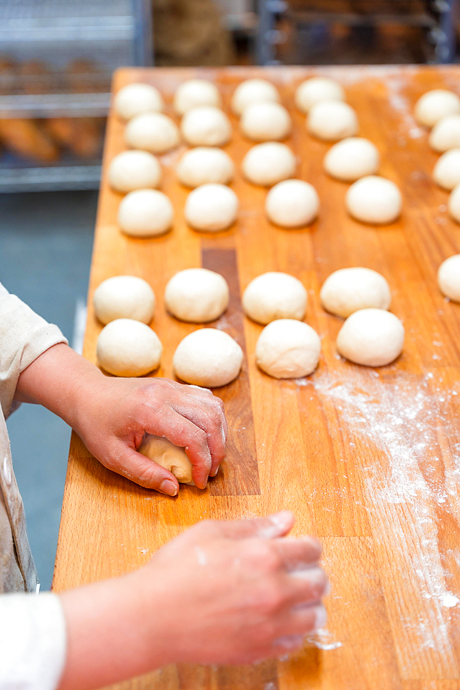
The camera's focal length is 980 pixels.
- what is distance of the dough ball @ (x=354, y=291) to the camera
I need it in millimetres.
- I'd estimate 904 millimeters.
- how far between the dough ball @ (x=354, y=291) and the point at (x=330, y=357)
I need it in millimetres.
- 73 millimeters or so.
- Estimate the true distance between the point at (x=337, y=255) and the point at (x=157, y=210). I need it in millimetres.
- The distance is about 189 millimeters.
